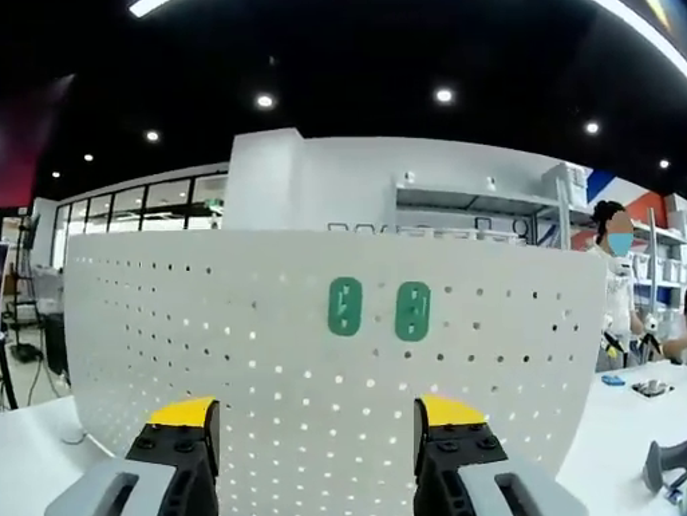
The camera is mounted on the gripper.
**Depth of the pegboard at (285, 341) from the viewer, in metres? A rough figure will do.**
0.22 metres

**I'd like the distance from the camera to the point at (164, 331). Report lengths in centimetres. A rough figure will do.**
24 centimetres

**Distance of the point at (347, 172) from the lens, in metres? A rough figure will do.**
2.78 metres

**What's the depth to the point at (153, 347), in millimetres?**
247 millimetres

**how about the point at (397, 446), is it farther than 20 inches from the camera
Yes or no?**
no

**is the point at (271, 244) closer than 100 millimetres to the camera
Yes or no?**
no

